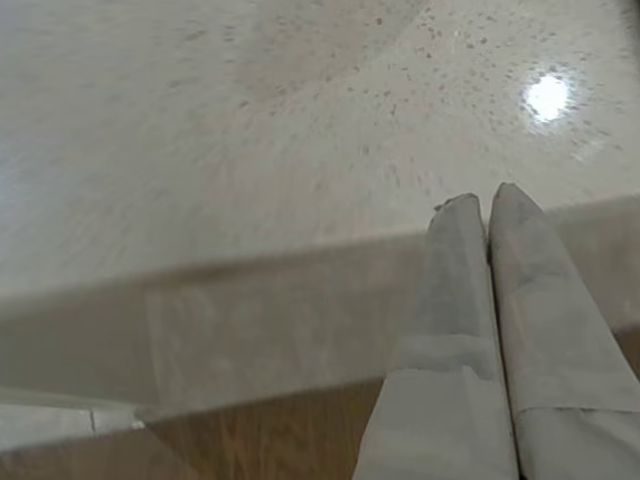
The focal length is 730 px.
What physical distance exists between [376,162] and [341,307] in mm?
814

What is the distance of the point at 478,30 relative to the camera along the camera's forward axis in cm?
36.8

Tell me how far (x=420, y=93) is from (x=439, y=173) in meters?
0.043

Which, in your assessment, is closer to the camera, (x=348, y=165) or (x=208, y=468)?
(x=348, y=165)

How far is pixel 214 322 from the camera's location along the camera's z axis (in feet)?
3.762

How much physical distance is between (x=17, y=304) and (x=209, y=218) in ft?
0.294

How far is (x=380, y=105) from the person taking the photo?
14.05 inches

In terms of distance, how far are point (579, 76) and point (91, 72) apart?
24.1 centimetres

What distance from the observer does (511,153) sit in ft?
1.149

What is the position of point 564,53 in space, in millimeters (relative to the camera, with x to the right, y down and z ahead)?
(129, -98, 365)

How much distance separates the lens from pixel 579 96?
1.177 ft

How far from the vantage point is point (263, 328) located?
1141mm

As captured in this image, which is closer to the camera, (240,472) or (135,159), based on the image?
(135,159)

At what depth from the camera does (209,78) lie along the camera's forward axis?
1.178 feet

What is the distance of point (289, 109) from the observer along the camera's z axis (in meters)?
0.356

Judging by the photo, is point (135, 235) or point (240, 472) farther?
point (240, 472)

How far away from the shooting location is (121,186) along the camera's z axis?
1.126 feet

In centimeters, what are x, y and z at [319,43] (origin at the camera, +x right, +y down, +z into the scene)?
(0.1, -9.8, 36.6)

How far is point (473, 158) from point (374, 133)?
0.050m

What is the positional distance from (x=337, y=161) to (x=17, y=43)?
0.524ft

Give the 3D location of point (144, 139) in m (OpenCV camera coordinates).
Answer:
(-0.079, -0.047, 0.350)
